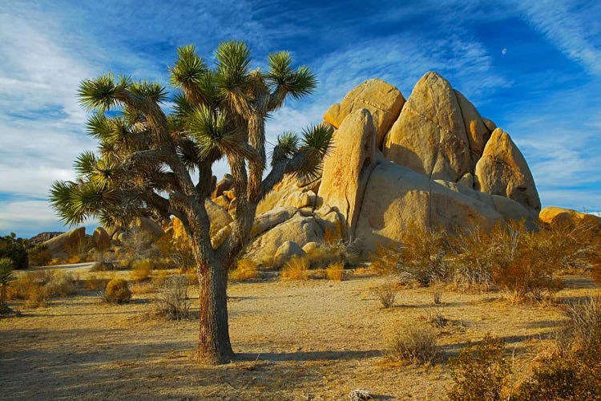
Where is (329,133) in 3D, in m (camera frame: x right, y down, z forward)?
(0.55, -1.26, 8.89)

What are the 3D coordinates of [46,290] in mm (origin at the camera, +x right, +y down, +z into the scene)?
(-7407, 2625, 13734)

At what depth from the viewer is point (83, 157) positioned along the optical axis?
24.6ft

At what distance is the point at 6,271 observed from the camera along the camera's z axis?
1195 cm

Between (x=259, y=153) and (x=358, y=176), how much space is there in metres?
16.2

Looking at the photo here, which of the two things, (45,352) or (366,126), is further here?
(366,126)

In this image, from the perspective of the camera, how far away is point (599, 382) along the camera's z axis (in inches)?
146

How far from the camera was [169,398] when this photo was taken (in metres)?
5.71

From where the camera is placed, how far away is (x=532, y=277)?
10.2 metres

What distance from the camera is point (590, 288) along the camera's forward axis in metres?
12.0

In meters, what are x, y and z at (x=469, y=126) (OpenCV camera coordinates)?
(11.49, -5.05, 32.12)

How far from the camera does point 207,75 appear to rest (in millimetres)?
8055

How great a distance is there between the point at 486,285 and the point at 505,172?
21568 mm

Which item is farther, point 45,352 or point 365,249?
point 365,249

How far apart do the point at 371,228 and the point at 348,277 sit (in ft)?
19.6

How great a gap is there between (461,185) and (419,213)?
223 inches

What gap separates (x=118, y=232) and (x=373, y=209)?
21.7m

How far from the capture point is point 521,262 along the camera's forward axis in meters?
10.3

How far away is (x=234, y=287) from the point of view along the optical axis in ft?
51.1

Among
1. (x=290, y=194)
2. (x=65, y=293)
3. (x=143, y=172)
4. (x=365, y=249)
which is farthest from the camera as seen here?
(x=290, y=194)

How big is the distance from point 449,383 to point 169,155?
201 inches

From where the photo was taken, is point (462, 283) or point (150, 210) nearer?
point (150, 210)

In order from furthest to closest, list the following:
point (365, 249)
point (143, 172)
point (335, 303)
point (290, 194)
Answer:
point (290, 194), point (365, 249), point (335, 303), point (143, 172)
